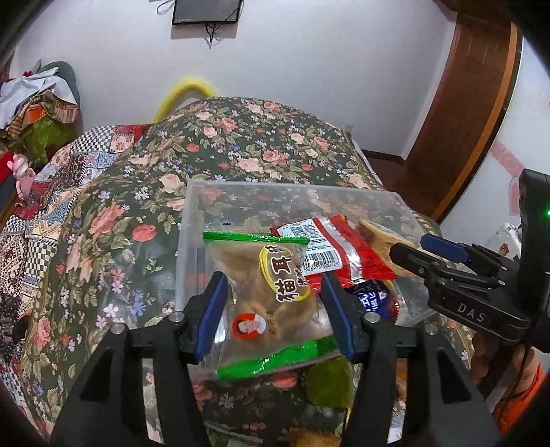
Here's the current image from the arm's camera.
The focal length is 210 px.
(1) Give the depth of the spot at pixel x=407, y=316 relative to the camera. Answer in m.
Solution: 0.207
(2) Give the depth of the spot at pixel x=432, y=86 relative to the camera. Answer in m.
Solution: 1.316
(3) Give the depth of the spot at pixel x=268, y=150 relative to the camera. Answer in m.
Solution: 0.484
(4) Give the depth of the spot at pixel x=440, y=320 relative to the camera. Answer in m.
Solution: 0.207
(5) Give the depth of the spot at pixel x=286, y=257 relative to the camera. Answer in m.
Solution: 0.119
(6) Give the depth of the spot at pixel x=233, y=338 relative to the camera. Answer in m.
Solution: 0.094
